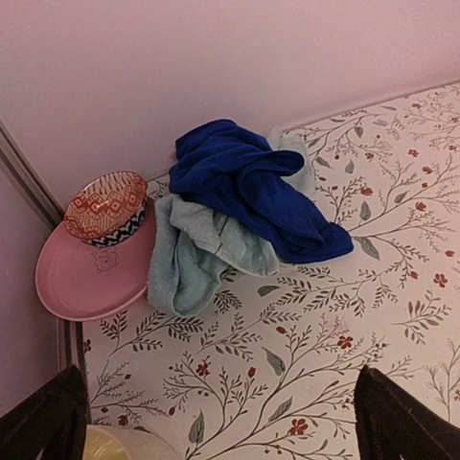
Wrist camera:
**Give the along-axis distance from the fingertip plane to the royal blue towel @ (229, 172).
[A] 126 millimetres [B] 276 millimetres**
B

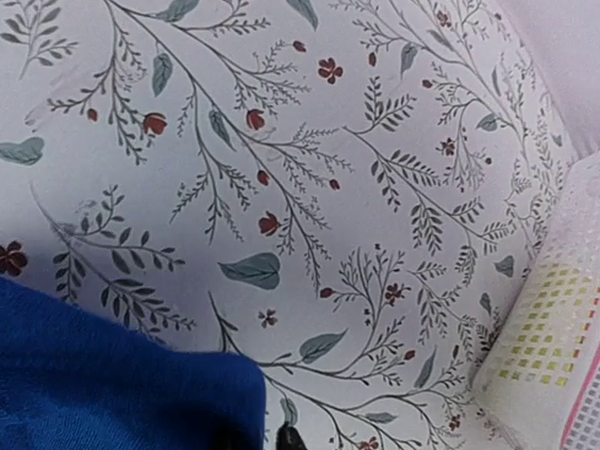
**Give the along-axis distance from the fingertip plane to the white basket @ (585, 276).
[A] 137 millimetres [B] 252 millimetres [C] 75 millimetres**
A

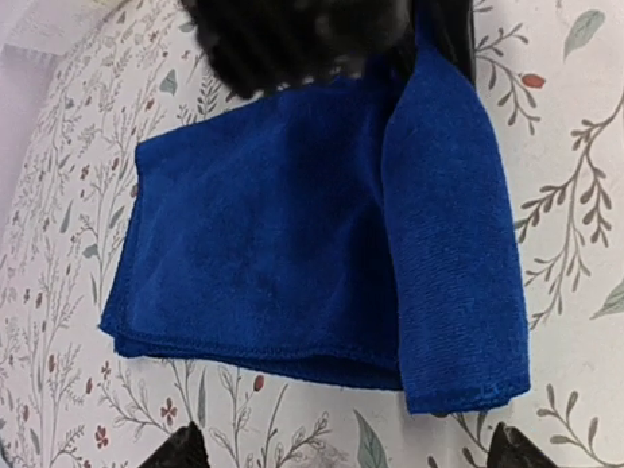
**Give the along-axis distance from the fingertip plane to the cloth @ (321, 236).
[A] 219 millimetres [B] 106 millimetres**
B

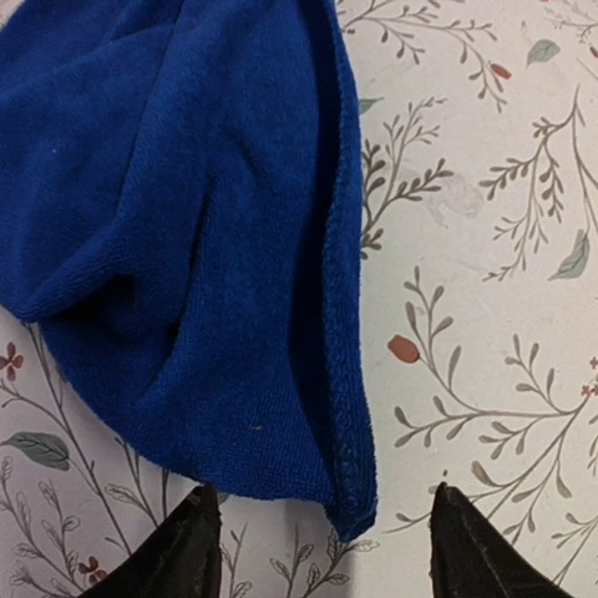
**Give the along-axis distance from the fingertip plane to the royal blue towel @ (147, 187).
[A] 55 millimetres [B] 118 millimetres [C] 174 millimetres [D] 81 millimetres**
A

